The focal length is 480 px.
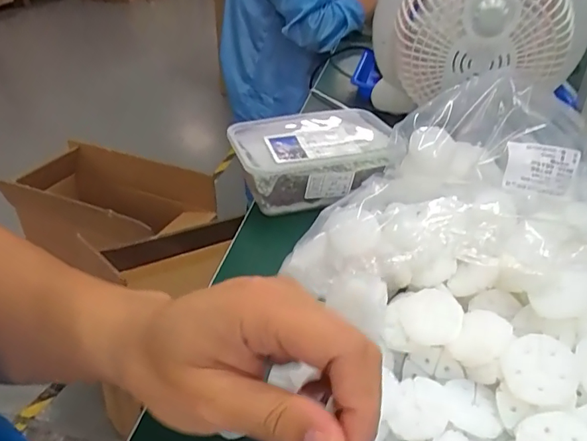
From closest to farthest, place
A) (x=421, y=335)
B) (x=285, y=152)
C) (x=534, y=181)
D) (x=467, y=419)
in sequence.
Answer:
1. (x=467, y=419)
2. (x=421, y=335)
3. (x=534, y=181)
4. (x=285, y=152)

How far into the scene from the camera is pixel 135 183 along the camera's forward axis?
4.417 ft

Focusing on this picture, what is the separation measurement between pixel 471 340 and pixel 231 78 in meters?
1.300

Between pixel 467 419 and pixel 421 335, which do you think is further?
pixel 421 335

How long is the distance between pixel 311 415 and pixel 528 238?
0.189 m

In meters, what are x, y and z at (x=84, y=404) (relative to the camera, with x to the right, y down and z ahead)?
(-0.468, 0.411, 1.072)

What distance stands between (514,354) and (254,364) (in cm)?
15.7

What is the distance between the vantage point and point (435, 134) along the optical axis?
0.416 metres

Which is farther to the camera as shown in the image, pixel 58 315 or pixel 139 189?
pixel 139 189

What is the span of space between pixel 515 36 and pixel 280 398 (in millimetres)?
514

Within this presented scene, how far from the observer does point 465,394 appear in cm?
28.4

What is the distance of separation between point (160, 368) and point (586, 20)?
1.967 ft

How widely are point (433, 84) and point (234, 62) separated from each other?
3.089ft

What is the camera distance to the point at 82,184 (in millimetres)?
1483

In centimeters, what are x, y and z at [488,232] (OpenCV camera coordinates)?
(12.8, 0.8, 31.4)

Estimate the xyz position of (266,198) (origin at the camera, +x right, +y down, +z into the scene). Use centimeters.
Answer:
(-2.7, -2.2, 48.3)

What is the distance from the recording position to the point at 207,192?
121.9cm

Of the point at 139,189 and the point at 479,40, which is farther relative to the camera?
the point at 139,189

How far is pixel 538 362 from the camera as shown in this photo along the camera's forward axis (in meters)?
0.265

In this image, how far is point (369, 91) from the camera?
2.517ft

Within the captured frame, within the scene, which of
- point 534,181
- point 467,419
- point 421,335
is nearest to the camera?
point 467,419

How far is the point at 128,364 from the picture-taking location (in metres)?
0.234

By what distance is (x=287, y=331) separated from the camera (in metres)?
0.202
